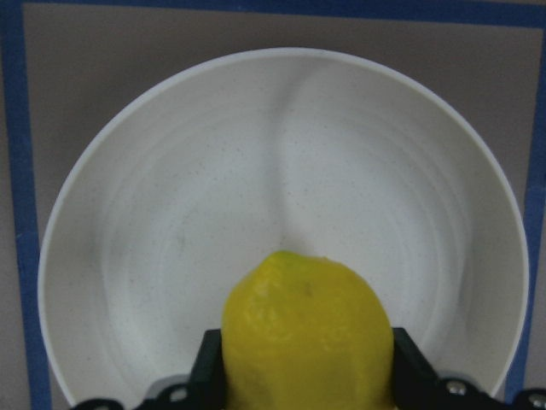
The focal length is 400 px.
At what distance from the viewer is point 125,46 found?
0.173 metres

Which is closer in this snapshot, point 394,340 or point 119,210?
point 394,340

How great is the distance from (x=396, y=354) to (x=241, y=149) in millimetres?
106

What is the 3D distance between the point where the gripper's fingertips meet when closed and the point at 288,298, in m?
0.036

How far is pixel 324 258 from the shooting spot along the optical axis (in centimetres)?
16.1

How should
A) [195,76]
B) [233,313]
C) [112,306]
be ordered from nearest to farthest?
[233,313], [195,76], [112,306]

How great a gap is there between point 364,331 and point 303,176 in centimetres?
7.9

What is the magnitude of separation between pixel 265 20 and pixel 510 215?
14.3 cm

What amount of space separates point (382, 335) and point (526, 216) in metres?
0.116

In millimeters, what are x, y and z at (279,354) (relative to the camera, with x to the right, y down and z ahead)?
(1, 48, 127)

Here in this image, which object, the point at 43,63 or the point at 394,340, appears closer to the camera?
the point at 394,340

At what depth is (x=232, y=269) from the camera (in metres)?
0.191

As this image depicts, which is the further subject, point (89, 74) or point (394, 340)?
point (89, 74)

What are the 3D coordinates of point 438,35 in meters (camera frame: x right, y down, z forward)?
(0.075, -0.077, 0.180)

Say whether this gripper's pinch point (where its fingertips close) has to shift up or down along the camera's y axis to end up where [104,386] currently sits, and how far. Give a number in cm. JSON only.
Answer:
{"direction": "down", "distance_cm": 2.5}

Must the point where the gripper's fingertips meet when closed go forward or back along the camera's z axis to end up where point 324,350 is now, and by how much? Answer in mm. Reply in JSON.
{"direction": "back", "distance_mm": 33}

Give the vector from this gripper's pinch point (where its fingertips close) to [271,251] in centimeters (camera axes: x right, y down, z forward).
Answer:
(-1.3, -3.5, 3.0)

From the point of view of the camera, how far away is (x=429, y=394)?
0.111 meters

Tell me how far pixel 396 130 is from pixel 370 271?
6.9 centimetres

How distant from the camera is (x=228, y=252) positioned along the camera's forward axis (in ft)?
0.624

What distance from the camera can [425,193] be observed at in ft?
0.625

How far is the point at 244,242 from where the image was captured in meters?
0.189

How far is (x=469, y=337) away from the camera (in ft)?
0.652

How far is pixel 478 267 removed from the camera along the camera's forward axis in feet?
0.636

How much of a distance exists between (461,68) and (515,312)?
119 mm

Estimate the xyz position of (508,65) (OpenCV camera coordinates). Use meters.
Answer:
(0.110, -0.065, 0.185)

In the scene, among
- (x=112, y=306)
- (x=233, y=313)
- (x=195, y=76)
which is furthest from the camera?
(x=112, y=306)
